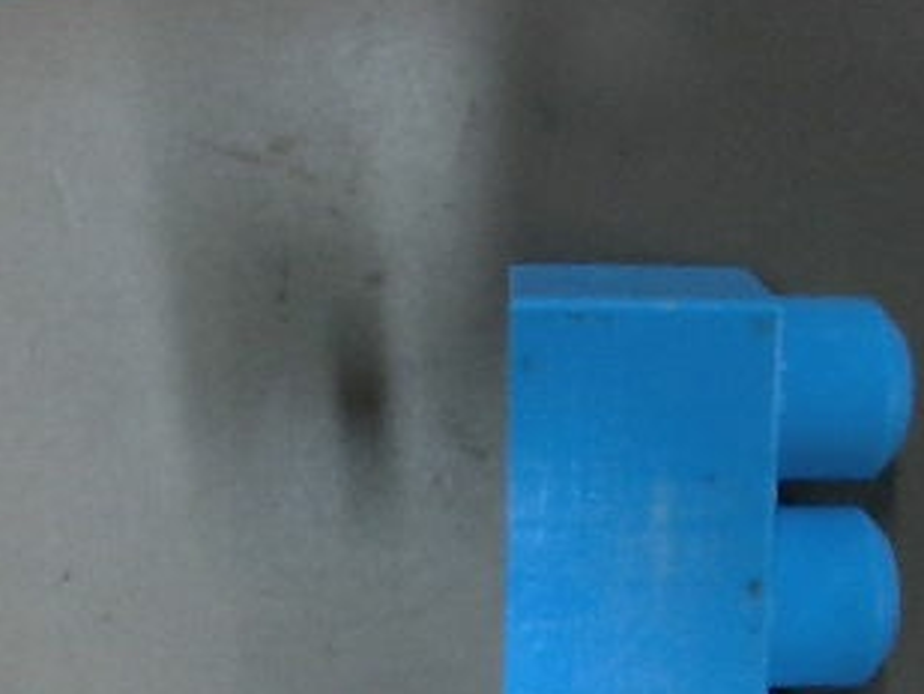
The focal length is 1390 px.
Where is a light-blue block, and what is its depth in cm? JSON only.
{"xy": [668, 596], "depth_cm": 19.2}
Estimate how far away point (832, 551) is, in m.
0.201
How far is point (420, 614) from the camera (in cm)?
22.3
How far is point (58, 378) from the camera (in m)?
0.215
